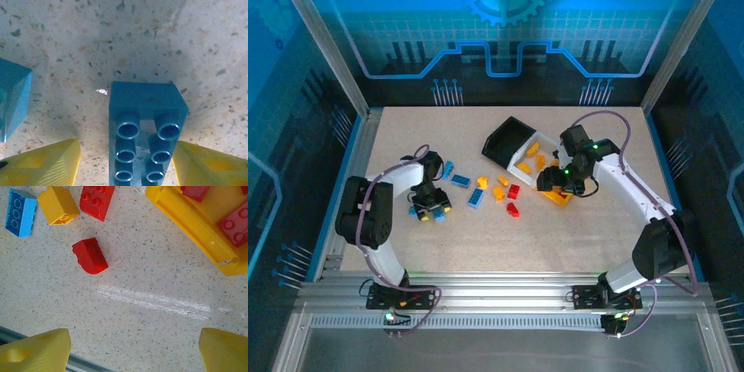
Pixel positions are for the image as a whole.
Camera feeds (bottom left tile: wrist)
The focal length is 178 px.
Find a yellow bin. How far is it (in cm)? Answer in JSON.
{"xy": [189, 219], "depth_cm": 16.5}
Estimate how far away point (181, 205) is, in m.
0.161
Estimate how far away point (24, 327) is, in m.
0.373
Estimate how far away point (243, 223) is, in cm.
16.7
